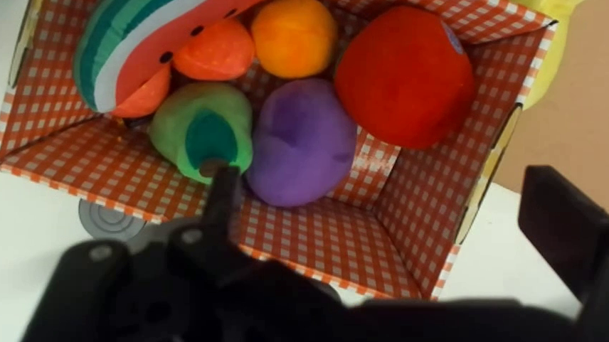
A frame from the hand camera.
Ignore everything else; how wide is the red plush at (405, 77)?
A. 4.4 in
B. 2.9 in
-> B. 2.9 in
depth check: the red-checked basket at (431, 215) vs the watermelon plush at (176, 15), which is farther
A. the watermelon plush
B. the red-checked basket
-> B. the red-checked basket
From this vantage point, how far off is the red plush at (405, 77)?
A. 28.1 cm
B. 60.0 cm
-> A. 28.1 cm
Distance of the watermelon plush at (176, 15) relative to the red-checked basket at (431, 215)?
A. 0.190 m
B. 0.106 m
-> A. 0.190 m
